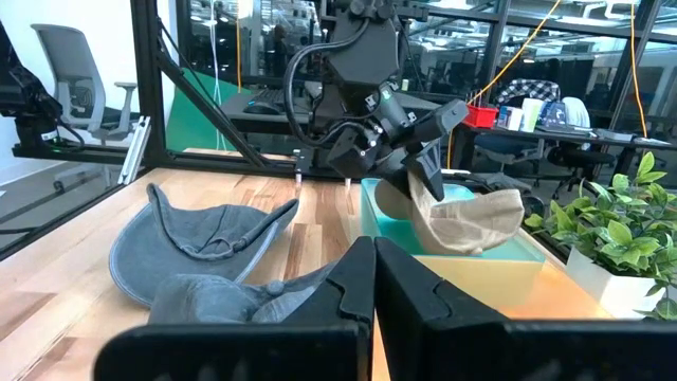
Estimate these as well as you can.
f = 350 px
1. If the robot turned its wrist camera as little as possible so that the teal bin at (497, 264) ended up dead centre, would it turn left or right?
right
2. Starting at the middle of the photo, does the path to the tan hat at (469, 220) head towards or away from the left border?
away from
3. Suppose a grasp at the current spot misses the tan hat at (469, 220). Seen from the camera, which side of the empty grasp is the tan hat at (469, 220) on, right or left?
right
